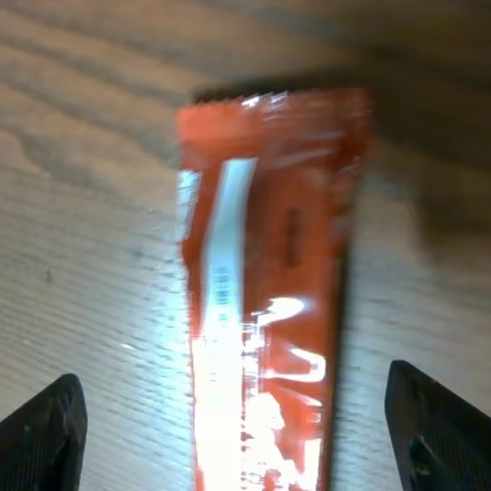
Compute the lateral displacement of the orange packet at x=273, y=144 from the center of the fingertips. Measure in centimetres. 1.2 centimetres right to line up with the orange packet at x=273, y=144.
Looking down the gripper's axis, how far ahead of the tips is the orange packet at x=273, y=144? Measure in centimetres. 4.0 centimetres or so.
